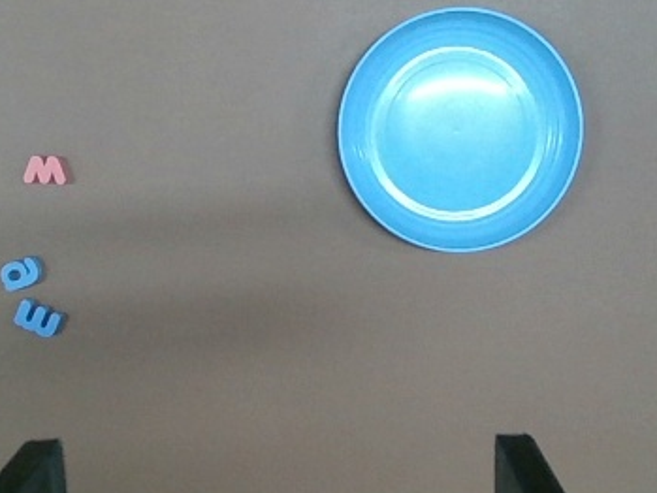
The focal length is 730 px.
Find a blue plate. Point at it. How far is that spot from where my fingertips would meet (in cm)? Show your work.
Where the fingertips would meet: at (282, 446), depth ≈ 16.4 cm
Blue plate: at (462, 123), depth ≈ 61.2 cm
Forward = object depth - fingertip depth = 61.2 - 16.4 = 44.8 cm
Right of the fingertips ≈ 12.2 cm
Down from the fingertips ≈ -10.9 cm
Straight-line distance = √(forward² + right² + down²) = √(44.8² + 12.2² + (-10.9)²) = 47.7 cm
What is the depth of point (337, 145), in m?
0.620
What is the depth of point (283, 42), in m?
0.612
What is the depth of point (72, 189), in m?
0.626
